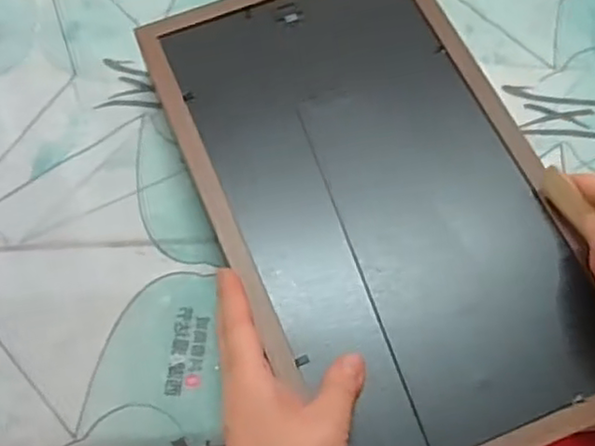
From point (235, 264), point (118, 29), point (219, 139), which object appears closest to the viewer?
point (235, 264)

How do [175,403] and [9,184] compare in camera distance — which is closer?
[175,403]

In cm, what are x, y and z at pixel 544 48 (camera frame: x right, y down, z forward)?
(18.3, -12.8, 50.8)

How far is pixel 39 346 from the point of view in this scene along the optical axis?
1.338ft

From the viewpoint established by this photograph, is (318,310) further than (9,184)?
No

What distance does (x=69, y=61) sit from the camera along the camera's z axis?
0.51 meters

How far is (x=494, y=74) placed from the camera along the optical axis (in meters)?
0.50

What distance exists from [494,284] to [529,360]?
0.152 feet

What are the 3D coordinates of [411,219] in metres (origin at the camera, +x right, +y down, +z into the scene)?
(0.068, -0.001, 0.396)

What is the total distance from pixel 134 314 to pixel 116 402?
5.7cm

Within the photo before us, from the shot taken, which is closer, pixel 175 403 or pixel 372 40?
pixel 175 403

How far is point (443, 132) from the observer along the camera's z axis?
42.1 centimetres

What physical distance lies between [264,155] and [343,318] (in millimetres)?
116

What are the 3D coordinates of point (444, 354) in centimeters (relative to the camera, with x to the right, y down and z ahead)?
(8.0, 7.2, 35.6)

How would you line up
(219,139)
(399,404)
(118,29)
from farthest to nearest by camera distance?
(118,29), (219,139), (399,404)

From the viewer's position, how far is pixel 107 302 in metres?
0.42

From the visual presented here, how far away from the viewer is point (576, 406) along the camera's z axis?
0.34 metres

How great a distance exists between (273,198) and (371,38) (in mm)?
138

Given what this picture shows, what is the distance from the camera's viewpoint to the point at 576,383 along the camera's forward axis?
0.35 m

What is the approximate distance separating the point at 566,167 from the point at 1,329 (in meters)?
0.39

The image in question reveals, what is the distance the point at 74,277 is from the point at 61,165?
87 millimetres

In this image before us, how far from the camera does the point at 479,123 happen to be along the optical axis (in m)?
0.42

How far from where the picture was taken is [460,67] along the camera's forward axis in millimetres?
446
